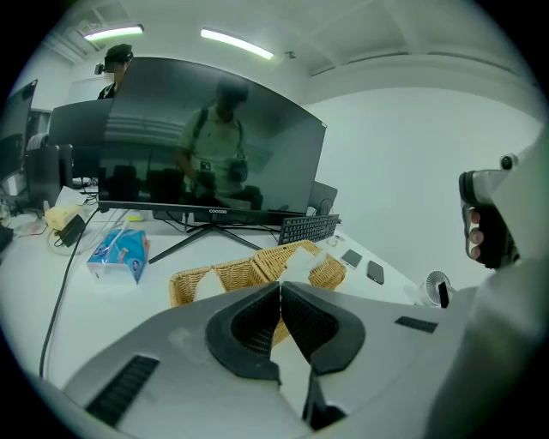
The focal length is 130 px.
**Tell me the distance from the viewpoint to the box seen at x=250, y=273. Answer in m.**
approximately 0.224 metres

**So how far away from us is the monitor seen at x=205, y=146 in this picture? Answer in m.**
approximately 0.249 metres

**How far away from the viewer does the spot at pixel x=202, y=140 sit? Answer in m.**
approximately 0.242 metres

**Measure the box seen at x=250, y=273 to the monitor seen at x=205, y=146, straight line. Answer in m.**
approximately 0.289 metres

